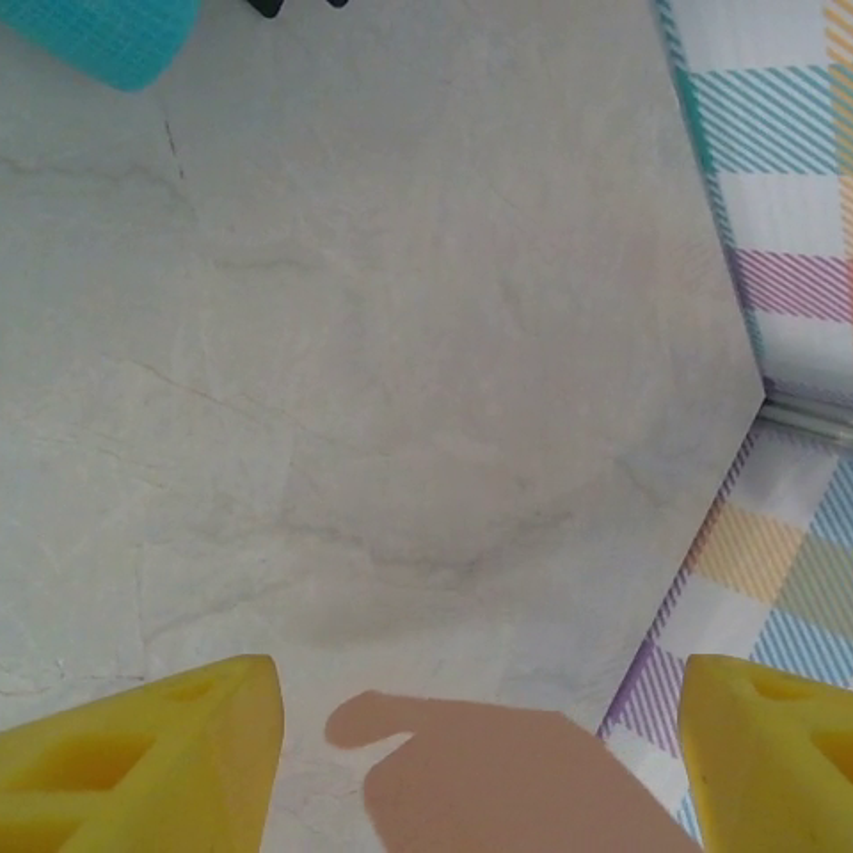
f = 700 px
I'm aiming for the blue cylinder: left or right from here?
left
What's the distance to the blue cylinder from the camera position, in millimetres? Leave out the unit.
175
In the eye-in-hand camera, how far vertically is the blue cylinder from the gripper's approach line, in millimetres? Leave out the unit. Count down as positive.
-83
